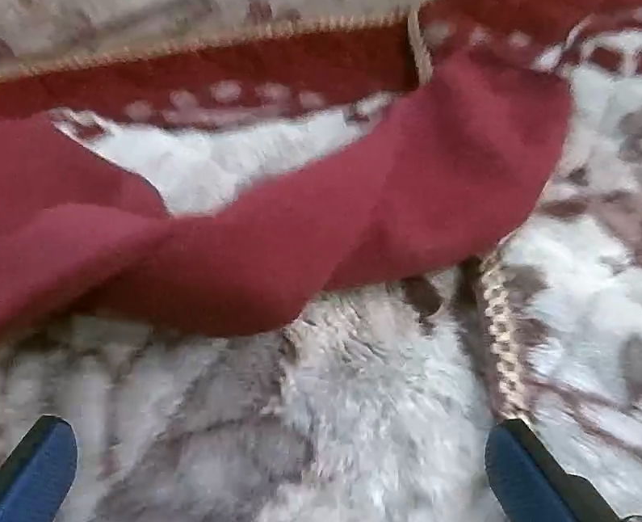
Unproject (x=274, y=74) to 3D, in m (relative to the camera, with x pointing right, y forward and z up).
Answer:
(-0.031, 0.330, 0.131)

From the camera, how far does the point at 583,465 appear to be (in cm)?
13.5

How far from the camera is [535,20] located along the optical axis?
1.009 ft

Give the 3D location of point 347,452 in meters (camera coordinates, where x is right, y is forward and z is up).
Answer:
(0.009, 0.156, -0.063)

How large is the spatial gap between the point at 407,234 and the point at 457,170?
0.187ft

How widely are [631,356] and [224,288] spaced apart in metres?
0.156

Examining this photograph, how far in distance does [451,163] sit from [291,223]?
10.7 cm

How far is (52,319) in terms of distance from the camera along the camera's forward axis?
178mm

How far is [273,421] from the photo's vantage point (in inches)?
6.23

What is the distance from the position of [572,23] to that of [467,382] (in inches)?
10.96

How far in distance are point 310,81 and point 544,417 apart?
0.263 metres

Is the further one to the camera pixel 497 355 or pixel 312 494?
pixel 497 355

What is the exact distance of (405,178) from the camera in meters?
0.208

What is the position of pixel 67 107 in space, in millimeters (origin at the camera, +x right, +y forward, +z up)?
(-176, 304, 110)

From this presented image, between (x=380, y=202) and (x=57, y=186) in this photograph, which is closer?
(x=380, y=202)

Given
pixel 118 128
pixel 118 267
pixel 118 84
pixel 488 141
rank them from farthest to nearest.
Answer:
1. pixel 118 84
2. pixel 118 128
3. pixel 488 141
4. pixel 118 267

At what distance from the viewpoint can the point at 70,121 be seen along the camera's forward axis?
27.4 cm

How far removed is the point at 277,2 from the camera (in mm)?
351

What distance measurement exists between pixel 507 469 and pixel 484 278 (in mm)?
110

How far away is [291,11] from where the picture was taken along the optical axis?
358mm

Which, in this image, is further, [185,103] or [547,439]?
[185,103]

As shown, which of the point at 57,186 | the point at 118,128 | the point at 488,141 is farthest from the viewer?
the point at 118,128

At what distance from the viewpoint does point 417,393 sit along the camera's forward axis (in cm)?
17.1
